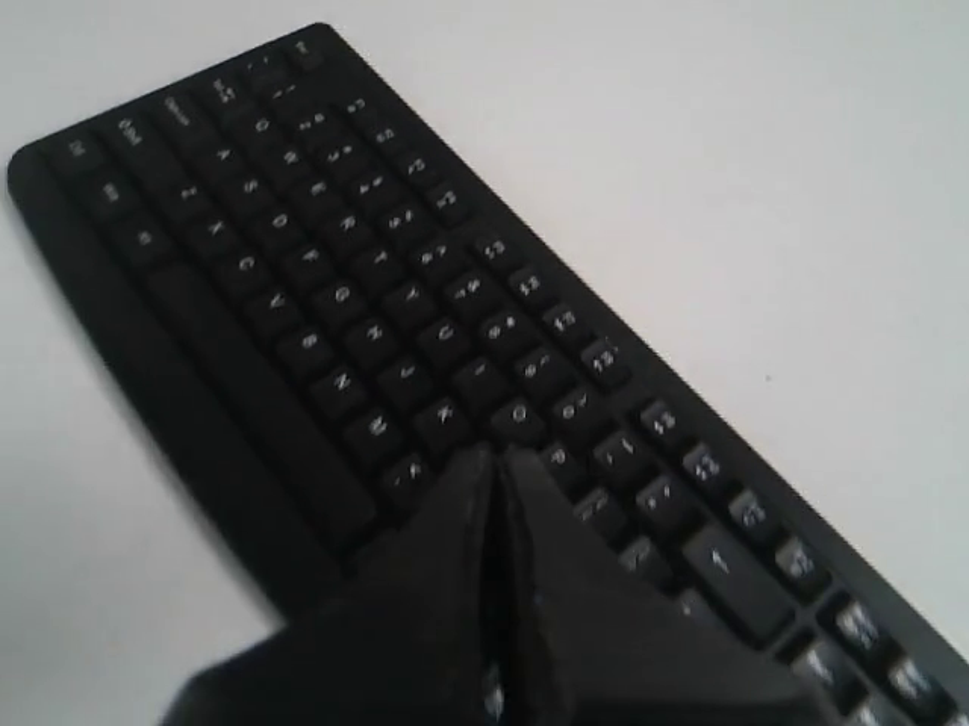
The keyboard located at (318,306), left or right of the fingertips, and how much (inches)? My estimate is 2.2 in left.
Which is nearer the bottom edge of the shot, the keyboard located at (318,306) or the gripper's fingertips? The gripper's fingertips are nearer the bottom of the shot than the keyboard located at (318,306).
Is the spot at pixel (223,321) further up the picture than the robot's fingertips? Yes.
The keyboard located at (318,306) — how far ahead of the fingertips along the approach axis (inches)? About 5.4 in along the axis.
